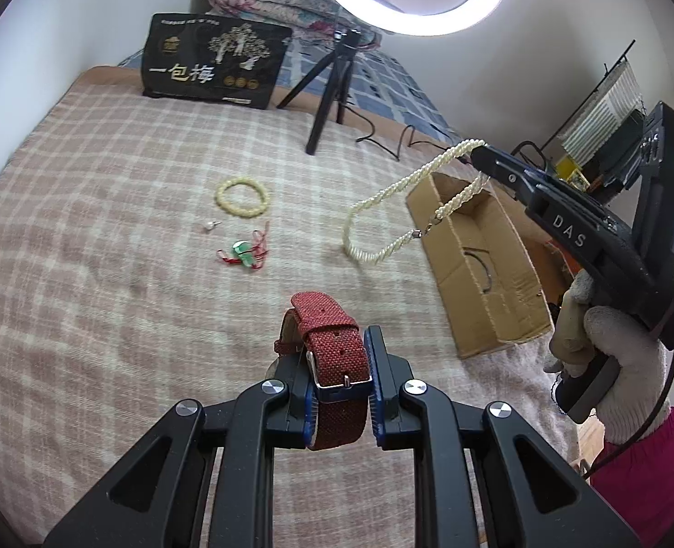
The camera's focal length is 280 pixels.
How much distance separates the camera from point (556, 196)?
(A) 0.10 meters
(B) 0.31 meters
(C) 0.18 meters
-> (A) 0.10 meters
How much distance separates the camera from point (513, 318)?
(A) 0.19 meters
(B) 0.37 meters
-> (B) 0.37 meters
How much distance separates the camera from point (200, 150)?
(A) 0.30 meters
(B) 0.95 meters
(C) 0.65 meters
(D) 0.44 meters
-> (A) 0.30 meters
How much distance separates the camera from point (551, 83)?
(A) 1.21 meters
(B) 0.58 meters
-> (A) 1.21 meters
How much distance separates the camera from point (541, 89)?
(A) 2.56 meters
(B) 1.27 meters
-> (B) 1.27 meters
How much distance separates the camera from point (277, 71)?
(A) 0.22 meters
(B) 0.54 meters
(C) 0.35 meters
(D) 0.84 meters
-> (C) 0.35 meters
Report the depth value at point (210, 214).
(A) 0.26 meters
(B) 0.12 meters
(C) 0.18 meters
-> (A) 0.26 meters
